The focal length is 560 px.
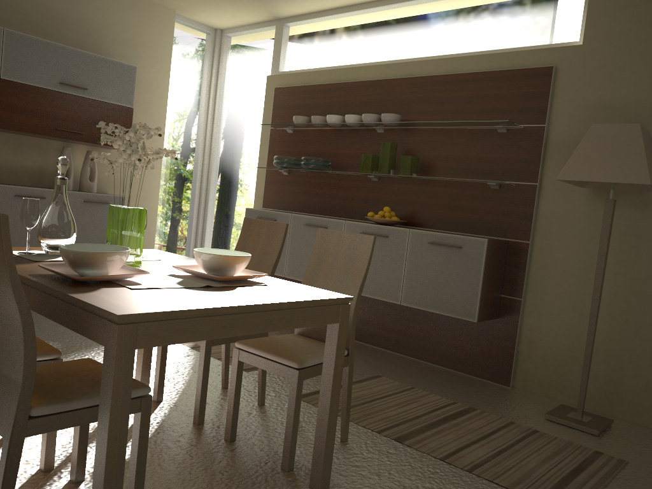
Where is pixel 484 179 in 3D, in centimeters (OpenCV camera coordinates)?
(117, -48, 416)

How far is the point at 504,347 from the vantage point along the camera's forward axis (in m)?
4.03

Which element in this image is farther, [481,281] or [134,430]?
[481,281]

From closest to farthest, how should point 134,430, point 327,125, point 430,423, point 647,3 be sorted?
point 134,430
point 430,423
point 647,3
point 327,125

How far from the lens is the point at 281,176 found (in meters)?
5.55

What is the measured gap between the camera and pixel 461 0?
14.7 feet

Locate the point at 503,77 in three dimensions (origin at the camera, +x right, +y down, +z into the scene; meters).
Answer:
(1.28, -1.20, 4.08)

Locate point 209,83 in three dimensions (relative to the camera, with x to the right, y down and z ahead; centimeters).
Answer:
(-134, -185, 646)

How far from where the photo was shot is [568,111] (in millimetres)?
3821

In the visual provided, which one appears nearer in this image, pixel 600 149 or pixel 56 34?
pixel 600 149

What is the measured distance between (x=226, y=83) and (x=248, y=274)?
4.54 meters

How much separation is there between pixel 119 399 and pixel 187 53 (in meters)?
5.42

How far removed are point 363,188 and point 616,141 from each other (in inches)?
84.6

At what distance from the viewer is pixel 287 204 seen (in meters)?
5.49

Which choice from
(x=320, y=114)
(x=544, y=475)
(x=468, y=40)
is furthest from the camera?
(x=320, y=114)

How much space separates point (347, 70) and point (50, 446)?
3.94m

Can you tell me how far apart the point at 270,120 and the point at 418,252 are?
7.96 ft

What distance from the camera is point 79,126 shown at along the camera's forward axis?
4.97m

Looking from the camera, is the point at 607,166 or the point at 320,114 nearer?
the point at 607,166

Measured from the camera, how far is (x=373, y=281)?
438 cm

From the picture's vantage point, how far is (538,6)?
161 inches

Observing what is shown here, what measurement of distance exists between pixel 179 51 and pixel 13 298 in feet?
17.0

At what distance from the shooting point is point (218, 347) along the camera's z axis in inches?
166
